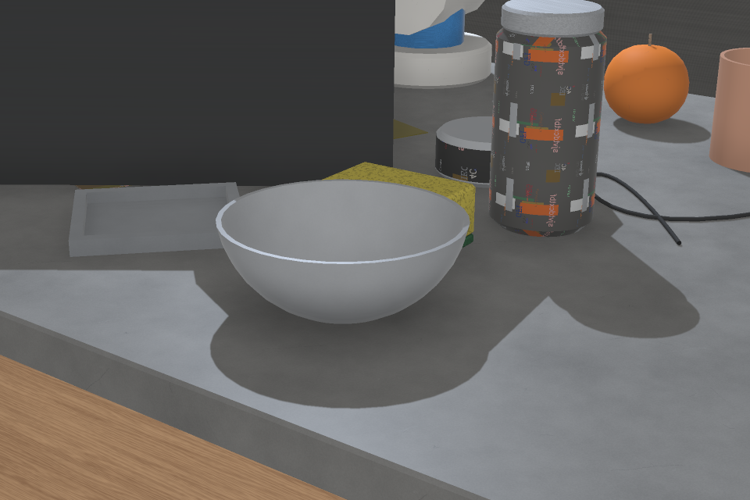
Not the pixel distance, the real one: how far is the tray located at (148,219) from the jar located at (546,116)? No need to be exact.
around 28 cm
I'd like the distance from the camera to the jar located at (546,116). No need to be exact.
around 78 cm
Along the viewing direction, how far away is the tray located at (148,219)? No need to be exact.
around 84 cm
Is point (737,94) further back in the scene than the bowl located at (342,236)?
yes
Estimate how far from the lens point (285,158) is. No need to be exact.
around 91 cm
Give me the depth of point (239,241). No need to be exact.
around 71 cm
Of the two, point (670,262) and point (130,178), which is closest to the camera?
point (670,262)
